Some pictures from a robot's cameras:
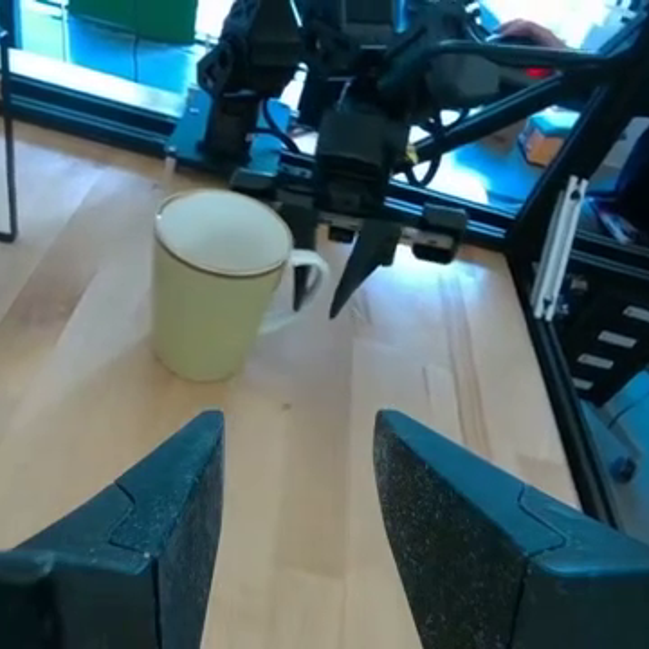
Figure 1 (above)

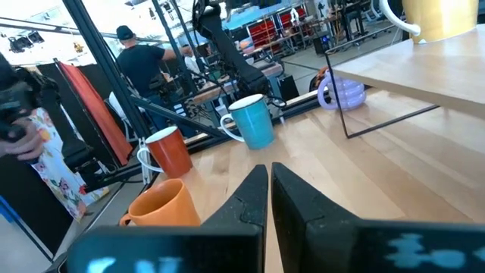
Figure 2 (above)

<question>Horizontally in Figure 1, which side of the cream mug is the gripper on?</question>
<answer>Right.</answer>
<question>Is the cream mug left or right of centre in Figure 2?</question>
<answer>Right.</answer>
